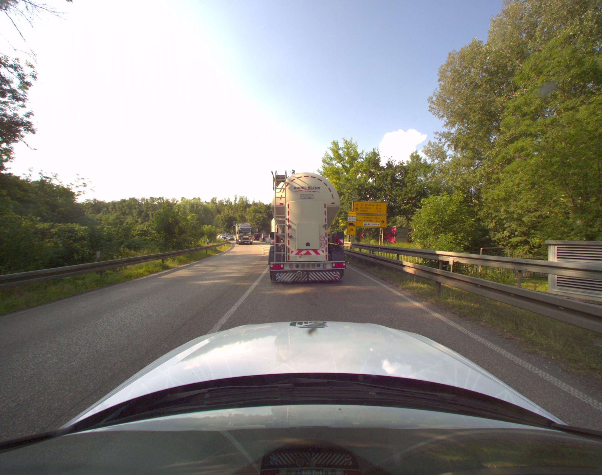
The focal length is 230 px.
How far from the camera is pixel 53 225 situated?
20300 millimetres

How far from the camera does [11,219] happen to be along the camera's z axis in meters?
11.3

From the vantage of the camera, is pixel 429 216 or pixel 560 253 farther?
pixel 429 216

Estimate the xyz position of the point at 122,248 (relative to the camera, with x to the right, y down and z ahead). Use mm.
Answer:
(-12418, 812, 15288)

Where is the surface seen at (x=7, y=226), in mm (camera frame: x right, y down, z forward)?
(-14767, -493, 11173)

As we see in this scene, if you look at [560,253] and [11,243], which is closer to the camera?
[560,253]

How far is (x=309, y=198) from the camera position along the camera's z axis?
24.7 feet

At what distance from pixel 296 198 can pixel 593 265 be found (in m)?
8.42

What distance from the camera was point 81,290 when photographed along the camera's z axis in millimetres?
6785

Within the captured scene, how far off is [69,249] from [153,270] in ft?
35.6

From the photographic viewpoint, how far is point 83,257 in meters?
15.4

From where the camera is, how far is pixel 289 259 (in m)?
7.34

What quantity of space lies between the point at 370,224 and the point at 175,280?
1392 cm

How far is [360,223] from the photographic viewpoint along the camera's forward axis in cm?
1769

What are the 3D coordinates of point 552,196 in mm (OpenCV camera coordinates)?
(10248, -1612, 9346)

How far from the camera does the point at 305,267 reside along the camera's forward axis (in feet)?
23.8

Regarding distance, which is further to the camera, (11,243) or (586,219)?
(11,243)

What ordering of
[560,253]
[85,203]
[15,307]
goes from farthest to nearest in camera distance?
[85,203]
[560,253]
[15,307]

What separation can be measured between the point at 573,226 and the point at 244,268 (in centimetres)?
1305

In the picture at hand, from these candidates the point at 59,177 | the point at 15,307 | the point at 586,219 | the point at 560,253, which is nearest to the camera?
the point at 15,307

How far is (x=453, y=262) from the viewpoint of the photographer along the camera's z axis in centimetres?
722

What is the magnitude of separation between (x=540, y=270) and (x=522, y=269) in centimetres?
33

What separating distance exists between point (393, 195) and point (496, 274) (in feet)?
53.8
